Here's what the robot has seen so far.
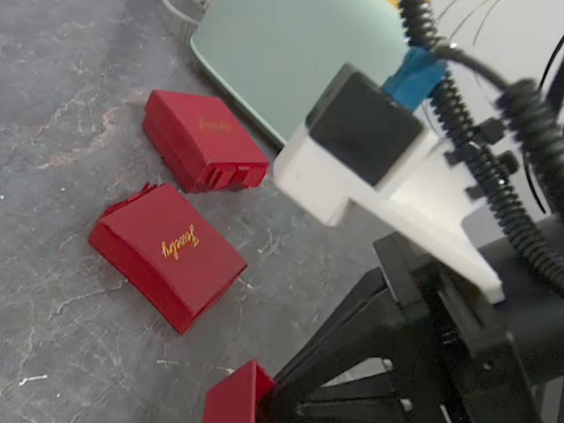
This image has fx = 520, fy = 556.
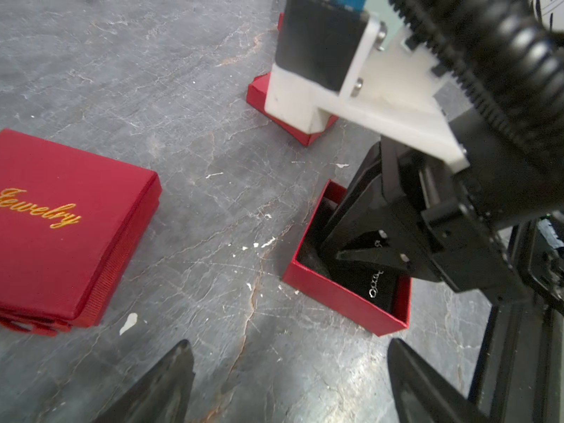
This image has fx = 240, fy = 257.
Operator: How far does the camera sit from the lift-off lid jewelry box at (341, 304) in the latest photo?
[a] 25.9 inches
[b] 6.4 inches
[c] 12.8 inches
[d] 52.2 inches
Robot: b
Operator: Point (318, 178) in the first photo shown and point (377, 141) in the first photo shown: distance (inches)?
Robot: 0.9 inches
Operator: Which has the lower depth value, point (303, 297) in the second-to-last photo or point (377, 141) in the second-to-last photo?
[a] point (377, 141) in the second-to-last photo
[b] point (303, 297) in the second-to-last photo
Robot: a
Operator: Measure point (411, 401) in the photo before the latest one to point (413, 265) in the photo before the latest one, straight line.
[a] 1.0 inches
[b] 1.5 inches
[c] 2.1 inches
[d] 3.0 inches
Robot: c
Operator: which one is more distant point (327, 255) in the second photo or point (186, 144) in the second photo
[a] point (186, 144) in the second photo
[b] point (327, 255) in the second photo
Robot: a
